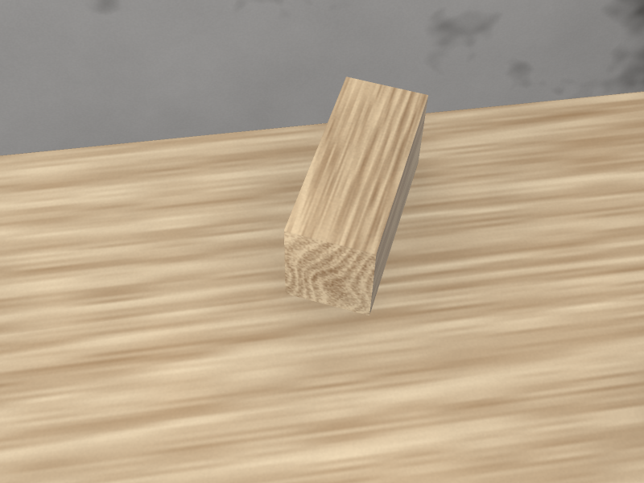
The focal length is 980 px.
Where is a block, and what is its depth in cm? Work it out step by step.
Location: (354, 196)
Endpoints: (317, 301), (386, 86)
Size in pixels = sqrt((386 - 317)^2 + (301 - 86)^2) = 226 px
Actual size: about 6.3 cm
Depth = focal length * actual size / size in pixels = 980 * 6.3 / 226 = 27.3 cm
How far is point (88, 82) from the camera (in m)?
0.343
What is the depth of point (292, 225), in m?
0.243
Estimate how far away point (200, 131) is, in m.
0.372
